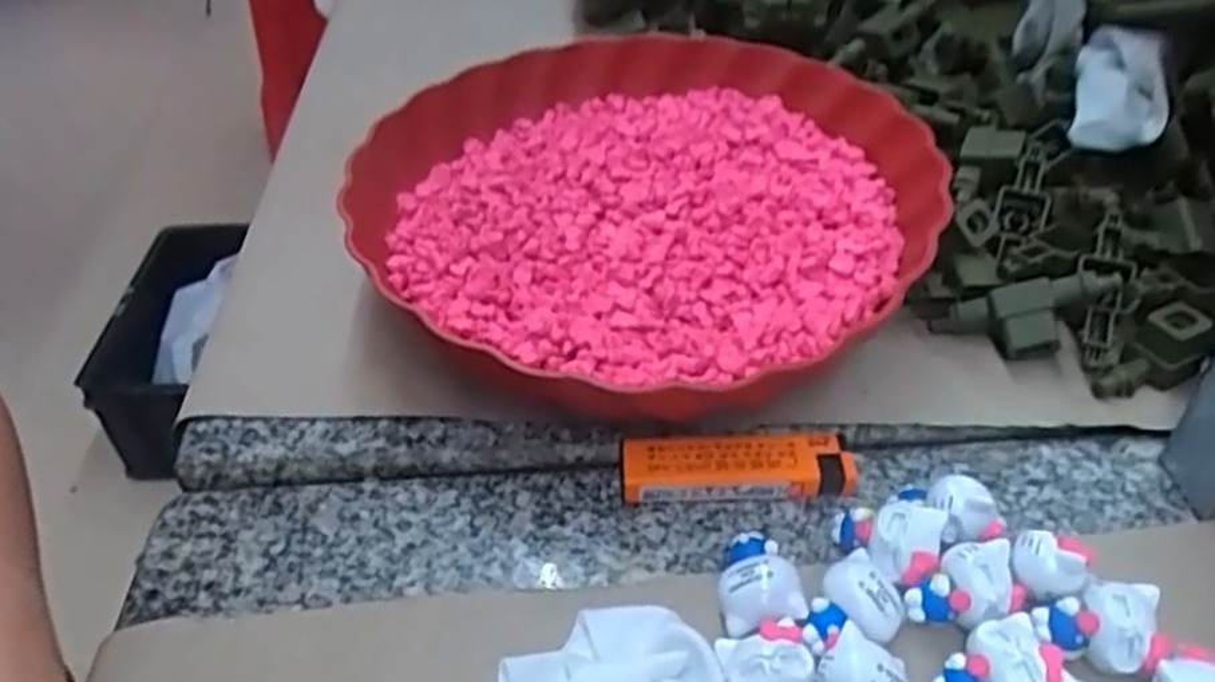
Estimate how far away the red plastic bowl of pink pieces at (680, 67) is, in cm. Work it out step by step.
Edge pixels: (335, 202), (953, 206)
True size ≈ 27.2 cm
Apparent size = √((953 − 335)² + (206 − 202)²) = 618 px
Focal length ≈ 940 px
Distance from the camera = focal length × true size / apparent size = 940 × 27.2 / 618 = 41.4 cm
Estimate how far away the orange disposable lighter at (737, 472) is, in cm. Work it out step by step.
Edge pixels: (619, 472), (856, 463)
True size ≈ 8.3 cm
Apparent size = √((856 − 619)² + (472 − 463)²) = 237 px
Distance from the camera = focal length × true size / apparent size = 940 × 8.3 / 237 = 32.9 cm
